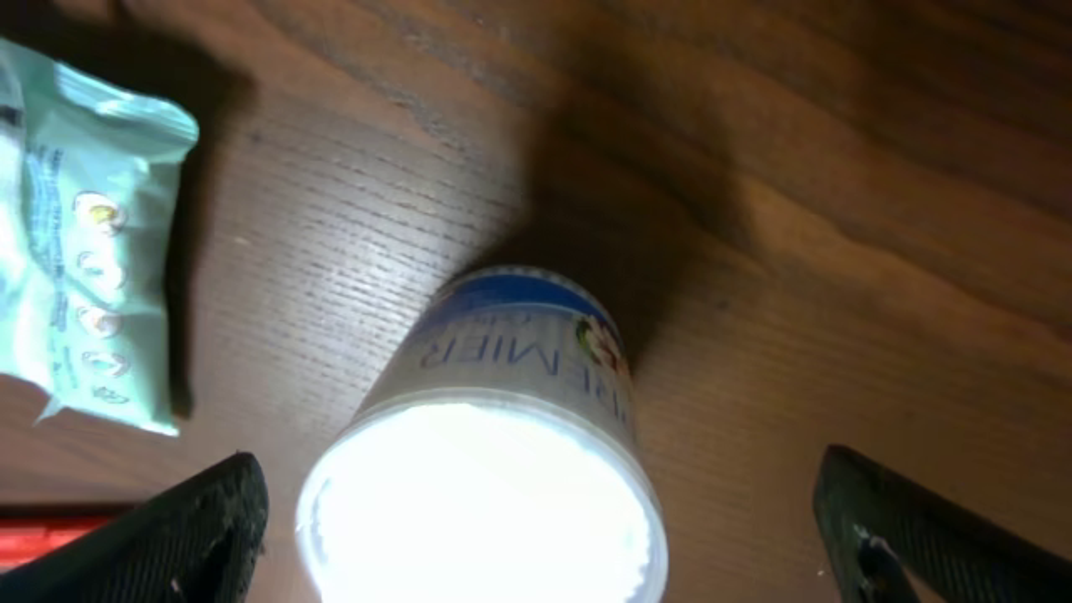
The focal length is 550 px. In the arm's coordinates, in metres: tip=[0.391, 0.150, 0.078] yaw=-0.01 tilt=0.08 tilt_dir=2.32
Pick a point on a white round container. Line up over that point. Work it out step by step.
White round container: pixel (508, 369)
Where the gripper would land: (533, 457)
Gap right in the image ≈ -0.006 m
Gap up in the image ≈ 0.012 m
Image right, in the arm's axes = (cos(yaw), sin(yaw)) = (cos(-0.01), sin(-0.01)) = (1.000, -0.010)
Image up, in the arm's axes = (-sin(yaw), cos(yaw)) = (0.010, 1.000)
Move = gap right × image right + gap up × image up = -0.006 × (1.000, -0.010) + 0.012 × (0.010, 1.000) = (-0.006, 0.012) m
New position = tip + move = (0.391, 0.150) + (-0.006, 0.012) = (0.385, 0.162) m
Distance to move = √((-0.006)² + 0.012²) = 0.013 m
Lined up before the move (within 0.02 m)? 0.013 < 0.02, so yes
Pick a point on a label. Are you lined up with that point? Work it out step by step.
Label: pixel (515, 334)
Where the gripper would land: (533, 457)
Gap right in the image ≈ -0.006 m
Gap up in the image ≈ 0.013 m
Image right, in the arm's axes = (cos(yaw), sin(yaw)) = (cos(-0.01), sin(-0.01)) = (1.000, -0.010)
Image up, in the arm's axes = (-sin(yaw), cos(yaw)) = (0.010, 1.000)
Move = gap right × image right + gap up × image up = -0.006 × (1.000, -0.010) + 0.013 × (0.010, 1.000) = (-0.006, 0.013) m
New position = tip + move = (0.391, 0.150) + (-0.006, 0.013) = (0.385, 0.163) m
Distance to move = √((-0.006)² + 0.013²) = 0.014 m
Lined up (within 0.02 m)? 0.014 < 0.02, so yes
